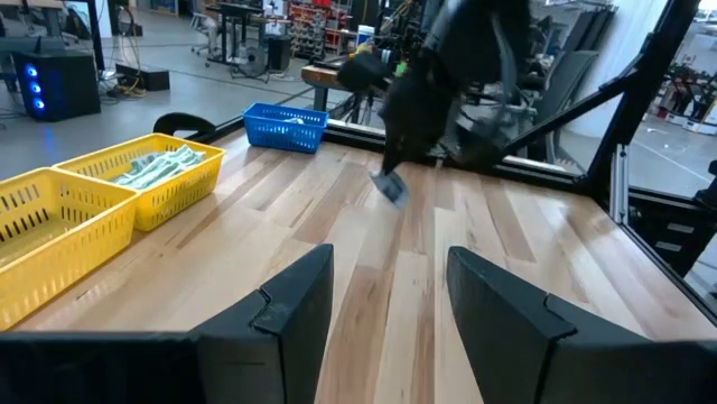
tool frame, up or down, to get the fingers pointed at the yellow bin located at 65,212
It's down in the gripper's frame.

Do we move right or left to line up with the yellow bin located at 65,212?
Left, that's it.

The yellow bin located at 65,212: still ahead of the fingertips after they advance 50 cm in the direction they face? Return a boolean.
false

